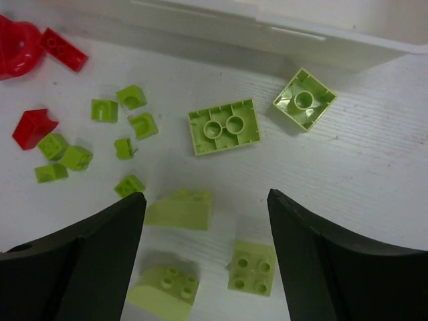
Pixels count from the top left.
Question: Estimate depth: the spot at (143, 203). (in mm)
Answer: 150 mm

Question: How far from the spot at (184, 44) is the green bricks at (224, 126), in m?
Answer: 0.075 m

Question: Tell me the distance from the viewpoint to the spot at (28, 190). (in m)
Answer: 0.225 m

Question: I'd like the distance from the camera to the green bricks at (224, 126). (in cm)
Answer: 18.7 cm

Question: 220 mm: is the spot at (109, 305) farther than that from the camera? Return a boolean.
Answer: false

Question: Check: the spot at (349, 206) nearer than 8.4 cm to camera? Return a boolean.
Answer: false

